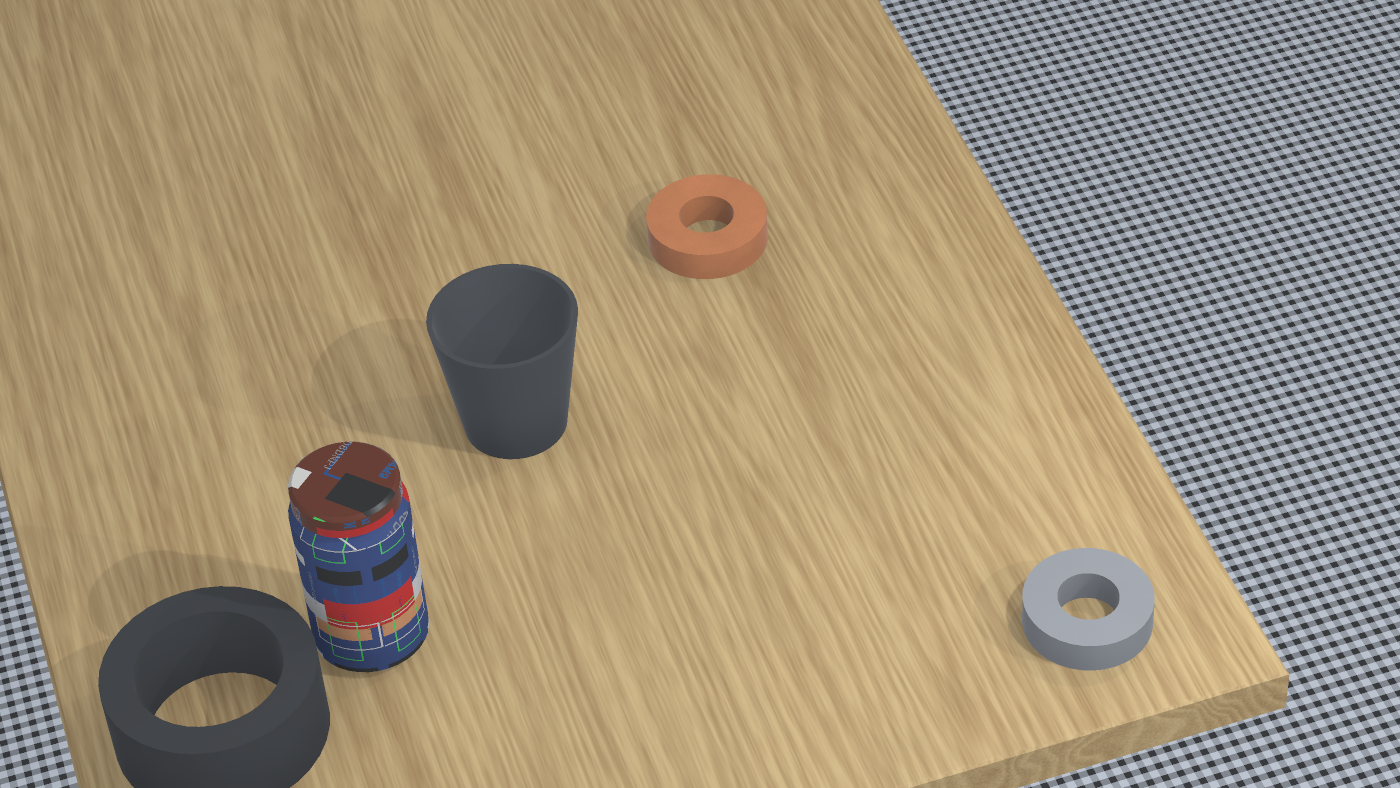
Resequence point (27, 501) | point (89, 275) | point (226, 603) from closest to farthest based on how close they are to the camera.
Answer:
point (226, 603)
point (27, 501)
point (89, 275)

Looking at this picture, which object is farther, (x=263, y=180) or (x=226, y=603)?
(x=263, y=180)

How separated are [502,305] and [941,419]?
250 mm

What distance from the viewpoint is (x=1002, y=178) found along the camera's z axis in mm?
3331

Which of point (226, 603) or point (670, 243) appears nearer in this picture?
point (226, 603)

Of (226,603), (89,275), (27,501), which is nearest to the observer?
(226,603)

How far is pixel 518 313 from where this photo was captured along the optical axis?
6.092ft

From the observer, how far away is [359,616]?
170.7 cm

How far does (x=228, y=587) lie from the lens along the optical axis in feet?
5.67

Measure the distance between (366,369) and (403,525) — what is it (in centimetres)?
23.7

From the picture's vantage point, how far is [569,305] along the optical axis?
71.73 inches

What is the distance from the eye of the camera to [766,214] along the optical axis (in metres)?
1.95

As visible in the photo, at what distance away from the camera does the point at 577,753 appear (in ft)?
5.58

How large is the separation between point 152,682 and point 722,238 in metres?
0.44

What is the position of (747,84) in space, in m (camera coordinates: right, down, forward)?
(0.029, -0.190, 2.068)

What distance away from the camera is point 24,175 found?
6.700 ft

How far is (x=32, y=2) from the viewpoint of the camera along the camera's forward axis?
216.3 centimetres

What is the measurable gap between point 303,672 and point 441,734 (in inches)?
3.17

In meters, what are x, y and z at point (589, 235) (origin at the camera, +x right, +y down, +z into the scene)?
(-0.065, -0.093, 1.977)

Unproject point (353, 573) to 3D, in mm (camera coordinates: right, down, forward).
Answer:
(-173, 90, 1685)

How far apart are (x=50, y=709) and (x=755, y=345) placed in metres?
1.20

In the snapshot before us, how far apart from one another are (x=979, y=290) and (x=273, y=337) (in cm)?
40.5
